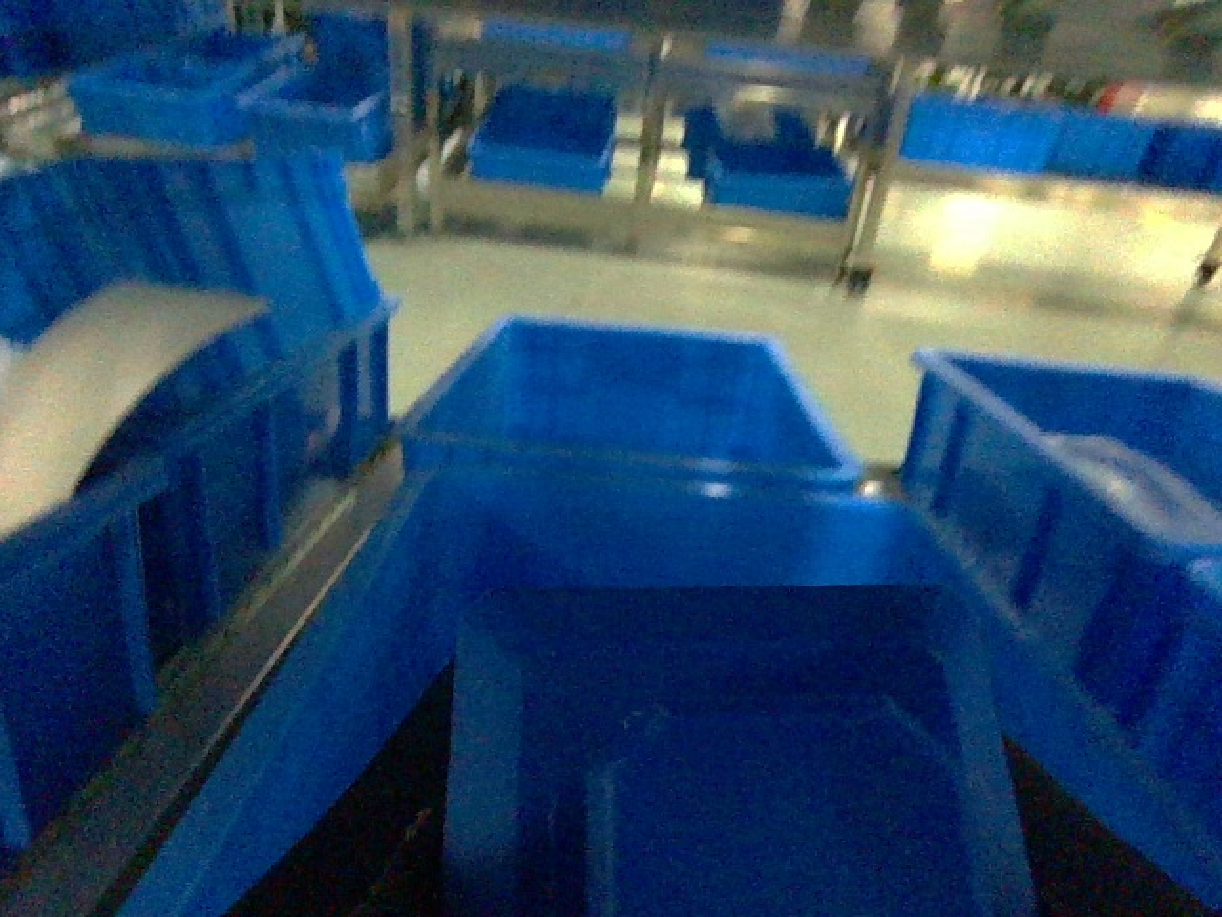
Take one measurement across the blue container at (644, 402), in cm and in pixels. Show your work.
Physical size ≈ 32.0 cm
Edges: (430, 391), (823, 413)
Size in pixels = √((823 − 430)² + (413 − 391)²) = 394 px
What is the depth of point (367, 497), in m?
0.765
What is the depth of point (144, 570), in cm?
47.0
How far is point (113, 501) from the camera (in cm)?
40.5
